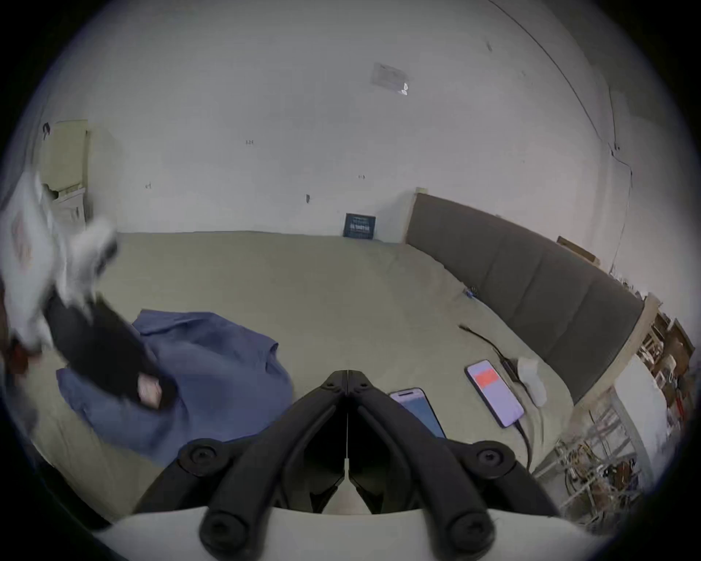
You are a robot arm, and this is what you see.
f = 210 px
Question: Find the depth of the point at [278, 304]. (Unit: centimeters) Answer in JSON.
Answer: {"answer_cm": 47.8}

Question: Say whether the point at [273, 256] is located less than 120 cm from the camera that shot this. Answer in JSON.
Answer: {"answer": true}

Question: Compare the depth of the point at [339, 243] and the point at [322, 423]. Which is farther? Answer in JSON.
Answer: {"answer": "point at [339, 243]"}

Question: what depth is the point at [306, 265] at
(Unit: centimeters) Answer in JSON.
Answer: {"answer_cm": 69.0}

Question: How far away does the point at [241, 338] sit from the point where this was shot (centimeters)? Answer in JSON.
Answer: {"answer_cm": 35.0}

